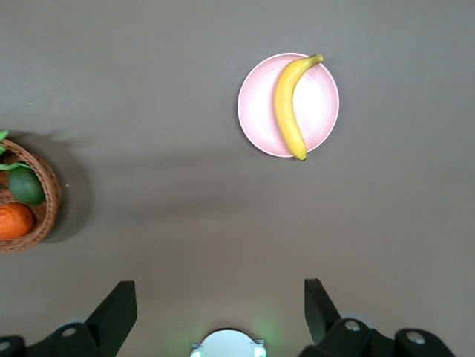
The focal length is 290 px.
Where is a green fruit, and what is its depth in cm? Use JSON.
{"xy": [25, 187], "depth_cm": 53.9}
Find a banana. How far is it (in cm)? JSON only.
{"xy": [291, 74], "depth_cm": 52.8}
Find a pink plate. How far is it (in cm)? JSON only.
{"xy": [315, 94], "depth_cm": 56.4}
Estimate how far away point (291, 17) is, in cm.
53.8
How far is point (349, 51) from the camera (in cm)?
55.2
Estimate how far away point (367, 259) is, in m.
0.66
